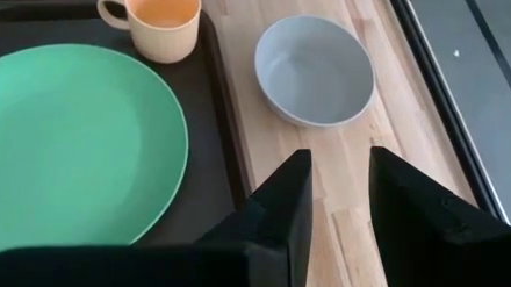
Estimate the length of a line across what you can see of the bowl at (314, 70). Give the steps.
Real size ≈ 15.8 cm
Edges: (314, 16), (314, 126)
Size in pixels = 126 - 16 = 110 px
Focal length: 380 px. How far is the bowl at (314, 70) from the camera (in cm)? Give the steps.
Distance from the camera = focal length · real size / size in pixels = 380 · 15.8 / 110 = 54.6 cm
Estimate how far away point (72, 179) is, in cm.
41.2
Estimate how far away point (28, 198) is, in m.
0.391
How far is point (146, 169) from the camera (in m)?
0.435
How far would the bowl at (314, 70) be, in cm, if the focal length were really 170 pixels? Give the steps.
Distance from the camera = focal length · real size / size in pixels = 170 · 15.8 / 110 = 24.4 cm
